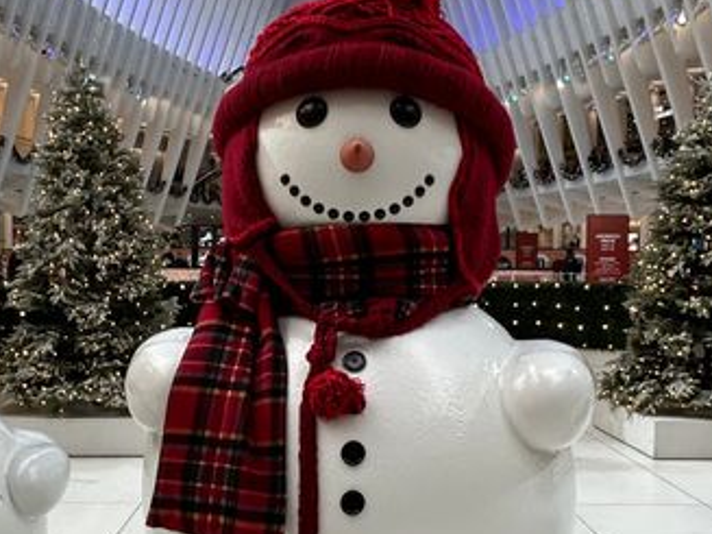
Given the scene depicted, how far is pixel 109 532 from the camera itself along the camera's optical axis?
13.0 feet

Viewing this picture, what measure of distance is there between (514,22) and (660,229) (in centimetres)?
2756

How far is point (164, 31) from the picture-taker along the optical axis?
34910 millimetres

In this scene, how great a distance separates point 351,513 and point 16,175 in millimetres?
26795

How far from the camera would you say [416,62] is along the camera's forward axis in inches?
83.3

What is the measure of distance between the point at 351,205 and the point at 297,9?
21.3 inches

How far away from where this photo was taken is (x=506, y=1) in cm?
3202

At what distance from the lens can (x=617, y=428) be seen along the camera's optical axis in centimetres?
664

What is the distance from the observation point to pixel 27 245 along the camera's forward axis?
5.82 m

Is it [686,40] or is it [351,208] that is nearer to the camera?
[351,208]

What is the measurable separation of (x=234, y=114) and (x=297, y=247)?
1.32 feet

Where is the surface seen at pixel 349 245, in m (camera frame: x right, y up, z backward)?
(-0.02, 0.05, -2.10)

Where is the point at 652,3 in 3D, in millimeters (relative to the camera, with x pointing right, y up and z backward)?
(7458, 6637, -22901)

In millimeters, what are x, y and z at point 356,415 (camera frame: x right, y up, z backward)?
(-1, -333, -1971)

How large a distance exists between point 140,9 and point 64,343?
95.9 feet

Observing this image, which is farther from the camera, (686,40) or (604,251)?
(686,40)

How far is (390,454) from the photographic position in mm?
1955

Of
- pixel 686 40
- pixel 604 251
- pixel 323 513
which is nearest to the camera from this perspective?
pixel 323 513

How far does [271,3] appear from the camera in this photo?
158 feet

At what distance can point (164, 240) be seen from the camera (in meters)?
6.27

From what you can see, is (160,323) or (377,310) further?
(160,323)

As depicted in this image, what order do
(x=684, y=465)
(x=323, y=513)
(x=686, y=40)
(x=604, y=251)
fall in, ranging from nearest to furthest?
(x=323, y=513)
(x=684, y=465)
(x=604, y=251)
(x=686, y=40)

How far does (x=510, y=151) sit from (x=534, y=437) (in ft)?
2.63
